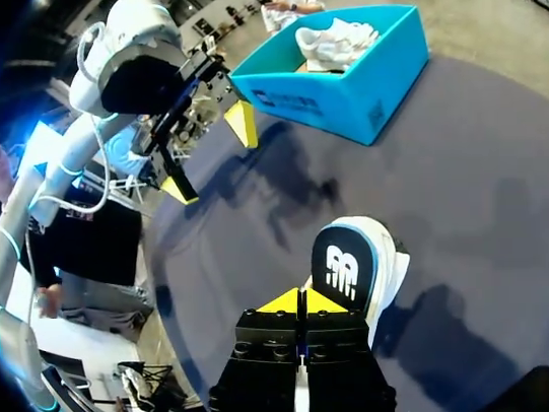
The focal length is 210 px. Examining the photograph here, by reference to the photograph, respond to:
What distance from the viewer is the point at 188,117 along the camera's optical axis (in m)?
2.94

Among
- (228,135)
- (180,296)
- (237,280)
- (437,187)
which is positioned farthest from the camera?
(228,135)

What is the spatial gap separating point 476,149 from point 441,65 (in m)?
0.24

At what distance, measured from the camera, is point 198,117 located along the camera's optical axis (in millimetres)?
3166

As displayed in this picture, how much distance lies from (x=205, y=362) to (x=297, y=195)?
40.0 centimetres

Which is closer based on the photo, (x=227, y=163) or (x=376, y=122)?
(x=376, y=122)

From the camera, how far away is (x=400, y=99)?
303 mm

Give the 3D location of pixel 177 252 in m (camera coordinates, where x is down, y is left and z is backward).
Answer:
(0.126, 0.277, -0.548)

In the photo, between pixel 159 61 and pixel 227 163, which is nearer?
pixel 159 61

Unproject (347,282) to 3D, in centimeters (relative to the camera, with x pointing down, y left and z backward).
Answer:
(6.7, -6.2, -17.0)

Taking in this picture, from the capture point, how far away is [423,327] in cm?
17.8

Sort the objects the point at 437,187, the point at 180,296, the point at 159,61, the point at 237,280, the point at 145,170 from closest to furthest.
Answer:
the point at 159,61, the point at 437,187, the point at 237,280, the point at 180,296, the point at 145,170

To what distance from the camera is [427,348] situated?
162mm

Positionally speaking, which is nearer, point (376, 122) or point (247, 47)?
point (376, 122)

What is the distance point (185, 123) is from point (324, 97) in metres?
3.26

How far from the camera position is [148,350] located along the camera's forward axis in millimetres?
1853

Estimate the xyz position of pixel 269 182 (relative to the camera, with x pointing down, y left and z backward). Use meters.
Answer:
(-0.047, 0.010, -0.423)

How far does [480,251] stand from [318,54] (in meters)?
0.51

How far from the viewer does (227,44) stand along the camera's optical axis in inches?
184.62

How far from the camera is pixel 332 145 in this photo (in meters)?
0.36

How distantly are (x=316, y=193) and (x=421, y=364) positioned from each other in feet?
1.00

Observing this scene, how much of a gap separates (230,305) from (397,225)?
315 mm

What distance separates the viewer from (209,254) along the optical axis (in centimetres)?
45.4
